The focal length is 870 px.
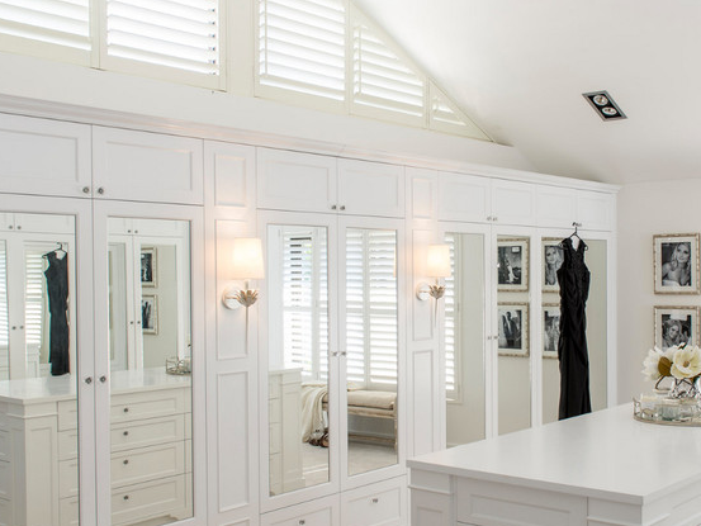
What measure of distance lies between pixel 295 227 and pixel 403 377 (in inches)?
47.2

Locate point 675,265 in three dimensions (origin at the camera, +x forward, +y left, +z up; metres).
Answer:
(6.84, -2.65, -0.02)

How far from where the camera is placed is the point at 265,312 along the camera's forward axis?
460 cm

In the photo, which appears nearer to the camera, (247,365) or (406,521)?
(247,365)

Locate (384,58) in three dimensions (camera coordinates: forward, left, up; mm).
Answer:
(6069, -244, 1412)

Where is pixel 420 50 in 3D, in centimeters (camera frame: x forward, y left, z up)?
(611, -49, 149)

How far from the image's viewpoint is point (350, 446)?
499 centimetres

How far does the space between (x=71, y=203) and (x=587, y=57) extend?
130 inches

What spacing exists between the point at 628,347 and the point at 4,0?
5233mm

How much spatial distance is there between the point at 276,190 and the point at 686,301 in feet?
12.6

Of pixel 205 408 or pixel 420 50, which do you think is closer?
pixel 205 408

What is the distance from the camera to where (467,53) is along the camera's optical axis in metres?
5.87

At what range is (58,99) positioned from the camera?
4.42m

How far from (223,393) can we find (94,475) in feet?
2.43

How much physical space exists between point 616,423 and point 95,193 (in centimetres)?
256

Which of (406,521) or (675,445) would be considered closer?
(675,445)

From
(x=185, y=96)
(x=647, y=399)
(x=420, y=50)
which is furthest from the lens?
(x=420, y=50)

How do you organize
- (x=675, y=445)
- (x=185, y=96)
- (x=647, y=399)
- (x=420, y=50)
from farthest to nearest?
1. (x=420, y=50)
2. (x=185, y=96)
3. (x=647, y=399)
4. (x=675, y=445)

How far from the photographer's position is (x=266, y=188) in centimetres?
460

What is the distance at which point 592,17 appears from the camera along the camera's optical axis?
5031 mm

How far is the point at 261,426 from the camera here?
4.56 meters

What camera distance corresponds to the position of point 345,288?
4987 millimetres

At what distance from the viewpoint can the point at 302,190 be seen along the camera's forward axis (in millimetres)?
4766
